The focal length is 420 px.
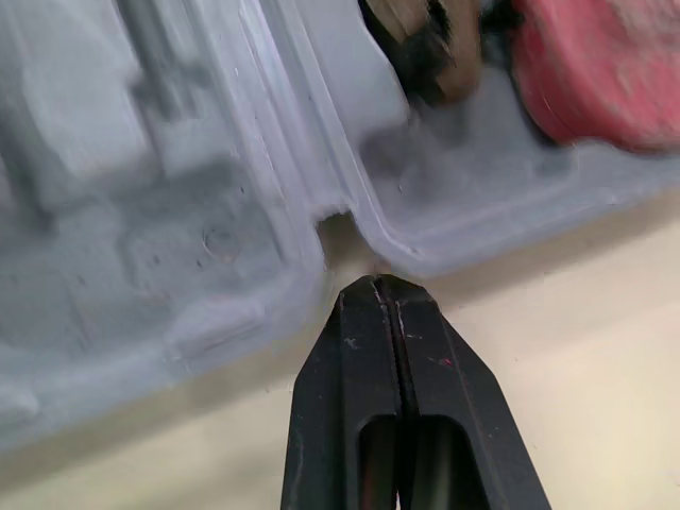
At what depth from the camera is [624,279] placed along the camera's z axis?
0.11 m

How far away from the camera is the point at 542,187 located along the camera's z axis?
0.09 m

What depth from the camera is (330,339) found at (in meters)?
0.08

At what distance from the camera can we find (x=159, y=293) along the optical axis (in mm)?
82

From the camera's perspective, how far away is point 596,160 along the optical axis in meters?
0.10

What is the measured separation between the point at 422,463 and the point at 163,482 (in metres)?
0.06

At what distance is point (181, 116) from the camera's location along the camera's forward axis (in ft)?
0.27

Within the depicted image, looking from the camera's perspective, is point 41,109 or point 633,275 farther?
point 633,275

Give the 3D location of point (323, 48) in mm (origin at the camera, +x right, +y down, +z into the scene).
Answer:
(-3, -42, 86)

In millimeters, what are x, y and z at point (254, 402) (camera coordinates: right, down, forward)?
(-18, 32, 91)

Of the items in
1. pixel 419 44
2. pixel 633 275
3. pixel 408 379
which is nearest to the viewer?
pixel 408 379

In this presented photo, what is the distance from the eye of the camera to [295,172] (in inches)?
3.16

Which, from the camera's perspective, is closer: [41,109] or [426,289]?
[41,109]

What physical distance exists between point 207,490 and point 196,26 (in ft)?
0.31

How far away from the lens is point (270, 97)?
80 mm

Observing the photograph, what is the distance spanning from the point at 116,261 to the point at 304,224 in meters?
0.04

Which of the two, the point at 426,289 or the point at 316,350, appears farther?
the point at 426,289

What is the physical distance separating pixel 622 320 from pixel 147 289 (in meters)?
0.12

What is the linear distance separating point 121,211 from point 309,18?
54 mm

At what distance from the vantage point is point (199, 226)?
0.279 feet

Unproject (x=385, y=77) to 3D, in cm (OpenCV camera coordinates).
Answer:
(1.0, -3.8, 9.0)

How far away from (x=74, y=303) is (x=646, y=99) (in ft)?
0.42

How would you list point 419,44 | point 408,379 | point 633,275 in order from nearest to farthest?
point 408,379 < point 419,44 < point 633,275
